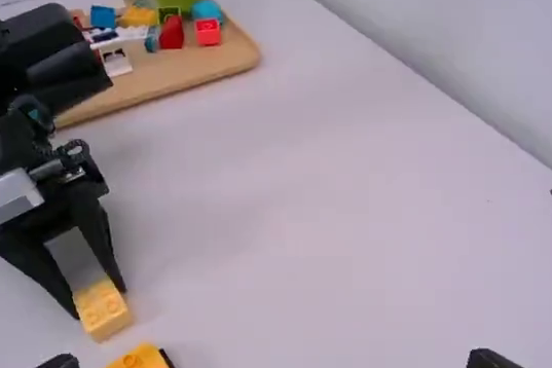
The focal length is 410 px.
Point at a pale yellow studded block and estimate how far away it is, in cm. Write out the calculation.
Location: (104, 315)
Edges: (90, 287), (114, 333)
Size in pixels = sqrt((114 - 90)^2 + (333 - 287)^2) = 52 px
Actual size ≈ 4.0 cm
Depth = focal length * actual size / size in pixels = 410 * 4.0 / 52 = 31.5 cm
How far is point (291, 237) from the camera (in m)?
0.360
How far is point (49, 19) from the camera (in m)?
0.284
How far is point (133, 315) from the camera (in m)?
0.317
